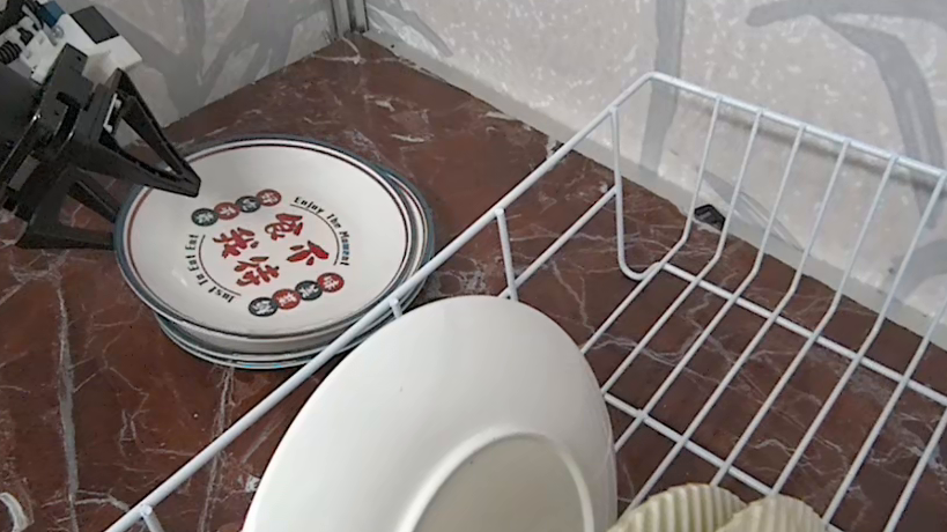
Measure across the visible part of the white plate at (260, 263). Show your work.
True size ~ 18.9 cm
Edge pixels: (160, 315), (372, 166)
Size in pixels = sqrt((372 - 160)**2 + (315 - 166)**2) = 259 px
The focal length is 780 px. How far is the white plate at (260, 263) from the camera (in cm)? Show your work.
Depth = focal length * true size / size in pixels = 780 * 18.9 / 259 = 56.9 cm
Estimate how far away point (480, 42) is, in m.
0.744
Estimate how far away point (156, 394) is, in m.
0.504
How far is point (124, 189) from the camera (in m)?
0.572
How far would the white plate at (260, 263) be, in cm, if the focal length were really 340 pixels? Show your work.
Depth = focal length * true size / size in pixels = 340 * 18.9 / 259 = 24.8 cm
